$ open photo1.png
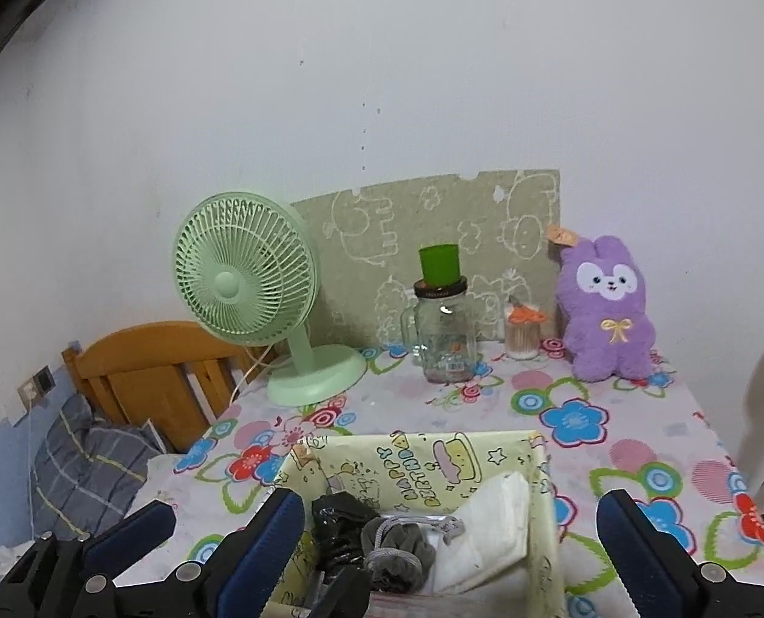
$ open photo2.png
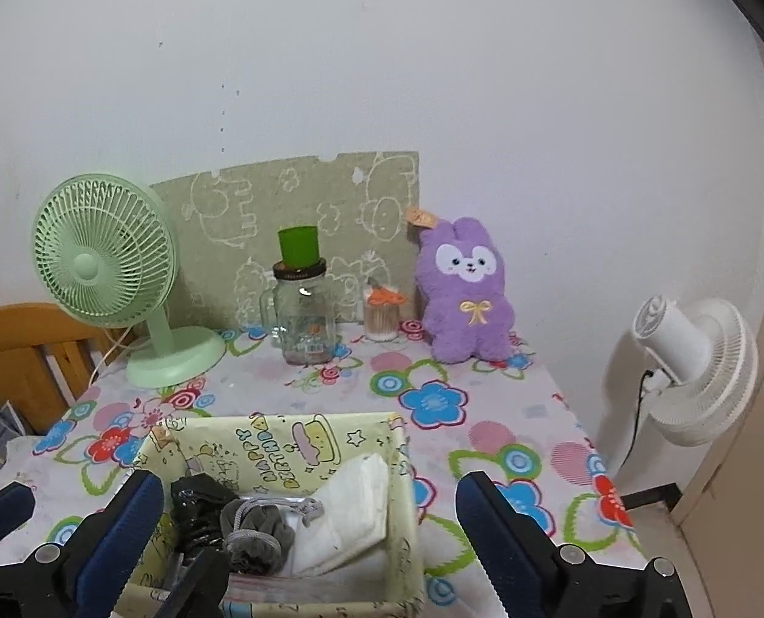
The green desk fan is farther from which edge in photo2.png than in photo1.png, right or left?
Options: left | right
right
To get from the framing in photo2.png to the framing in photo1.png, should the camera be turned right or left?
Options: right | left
left
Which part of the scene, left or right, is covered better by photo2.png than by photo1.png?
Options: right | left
right
